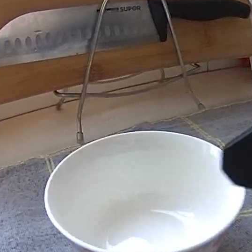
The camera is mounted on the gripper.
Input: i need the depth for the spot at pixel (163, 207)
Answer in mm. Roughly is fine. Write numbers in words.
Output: Two hundred thirty-three millimetres
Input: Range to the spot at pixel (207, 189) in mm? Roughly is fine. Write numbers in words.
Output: Two hundred sixteen millimetres
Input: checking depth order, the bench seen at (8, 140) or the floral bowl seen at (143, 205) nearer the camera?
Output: The floral bowl
